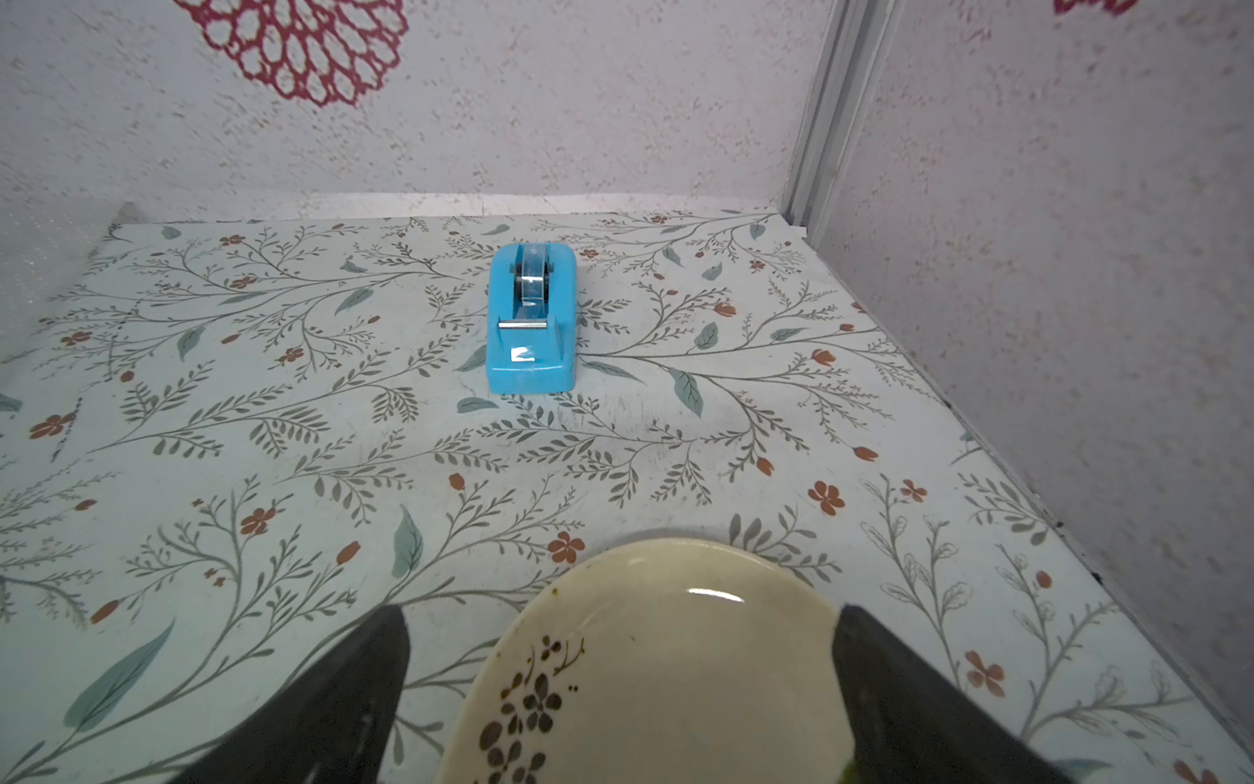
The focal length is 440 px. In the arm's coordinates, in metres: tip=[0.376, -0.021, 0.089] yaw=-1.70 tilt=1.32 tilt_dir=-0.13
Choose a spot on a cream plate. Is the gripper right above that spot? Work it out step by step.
Cream plate: pixel (678, 678)
Spot straight below the gripper: (621, 736)
Error right in the image: about 0.021 m
Error up in the image: about 0.016 m
Image right, in the arm's axes = (cos(yaw), sin(yaw)) = (cos(-1.70), sin(-1.70)) = (-0.129, -0.992)
Image up, in the arm's axes = (-sin(yaw), cos(yaw)) = (0.992, -0.129)
Move = error right * image right + error up * image up = 0.021 * (-0.129, -0.992) + 0.016 * (0.992, -0.129) = (0.013, -0.023) m
Target = tip + move = (0.376, -0.021) + (0.013, -0.023) = (0.389, -0.044) m
Length of the move = sqrt(0.013^2 + (-0.023)^2) = 0.026 m
Lined up (within 0.02 m)? 0.026 >= 0.02, so no
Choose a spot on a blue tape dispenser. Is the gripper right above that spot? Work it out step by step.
Blue tape dispenser: pixel (533, 325)
Spot straight below the gripper: (621, 736)
Error right in the image: about -0.049 m
Error up in the image: about 0.159 m
Image right, in the arm's axes = (cos(yaw), sin(yaw)) = (cos(-1.70), sin(-1.70)) = (-0.129, -0.992)
Image up, in the arm's axes = (-sin(yaw), cos(yaw)) = (0.992, -0.129)
Move = error right * image right + error up * image up = -0.049 * (-0.129, -0.992) + 0.159 * (0.992, -0.129) = (0.164, 0.028) m
Target = tip + move = (0.376, -0.021) + (0.164, 0.028) = (0.540, 0.007) m
Length of the move = sqrt(0.164^2 + 0.028^2) = 0.166 m
Lined up (within 0.02 m)? 0.166 >= 0.02, so no
